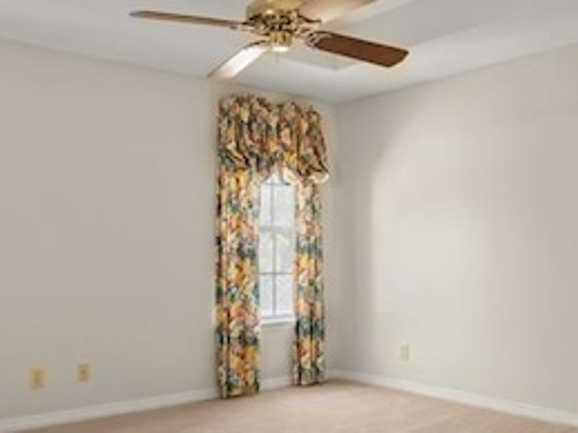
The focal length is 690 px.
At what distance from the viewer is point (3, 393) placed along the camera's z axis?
424 cm

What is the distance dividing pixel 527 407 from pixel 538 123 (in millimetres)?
1960

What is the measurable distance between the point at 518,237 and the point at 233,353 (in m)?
2.29

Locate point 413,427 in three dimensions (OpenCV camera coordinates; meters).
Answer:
(0.81, 1.38, 4.43)

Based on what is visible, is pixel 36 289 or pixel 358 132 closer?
pixel 36 289

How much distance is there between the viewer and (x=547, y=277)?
4.73m

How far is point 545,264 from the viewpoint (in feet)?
15.6

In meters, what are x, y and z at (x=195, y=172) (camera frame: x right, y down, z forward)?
(-0.73, -0.32, 5.26)

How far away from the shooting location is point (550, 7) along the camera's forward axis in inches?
157

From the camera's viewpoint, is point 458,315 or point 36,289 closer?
point 36,289

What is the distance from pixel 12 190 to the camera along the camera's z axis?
436 cm

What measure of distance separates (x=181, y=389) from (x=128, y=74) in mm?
2347

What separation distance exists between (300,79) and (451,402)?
107 inches

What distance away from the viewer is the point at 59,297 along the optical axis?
4.53m

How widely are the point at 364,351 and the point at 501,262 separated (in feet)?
5.00

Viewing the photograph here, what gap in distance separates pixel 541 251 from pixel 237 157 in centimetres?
233

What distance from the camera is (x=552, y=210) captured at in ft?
15.5

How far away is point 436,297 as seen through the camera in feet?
17.8

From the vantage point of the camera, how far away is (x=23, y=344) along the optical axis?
4348 millimetres

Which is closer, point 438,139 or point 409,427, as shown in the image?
point 409,427

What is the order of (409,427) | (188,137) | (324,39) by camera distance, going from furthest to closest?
(188,137)
(409,427)
(324,39)

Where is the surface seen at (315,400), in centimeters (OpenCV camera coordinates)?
(20, 142, 519)

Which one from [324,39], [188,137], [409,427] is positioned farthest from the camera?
[188,137]
